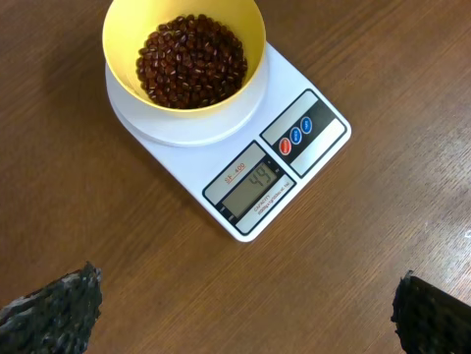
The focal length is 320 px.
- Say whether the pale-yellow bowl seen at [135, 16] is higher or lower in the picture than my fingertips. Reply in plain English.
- In the picture, the pale-yellow bowl seen at [135, 16] appears higher than the fingertips.
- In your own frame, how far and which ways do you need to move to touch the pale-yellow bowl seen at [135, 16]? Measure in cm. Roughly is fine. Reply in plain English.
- Move the gripper 9 cm to the left, 8 cm up and 21 cm forward.
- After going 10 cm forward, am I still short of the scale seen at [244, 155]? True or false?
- true
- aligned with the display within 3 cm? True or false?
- false
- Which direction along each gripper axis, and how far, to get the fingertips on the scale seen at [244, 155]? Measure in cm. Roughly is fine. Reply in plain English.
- In the end effector's own frame, reaching the scale seen at [244, 155] takes a move of 1 cm to the left, 4 cm down and 20 cm forward.
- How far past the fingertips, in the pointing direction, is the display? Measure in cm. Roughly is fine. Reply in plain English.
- Approximately 19 cm.
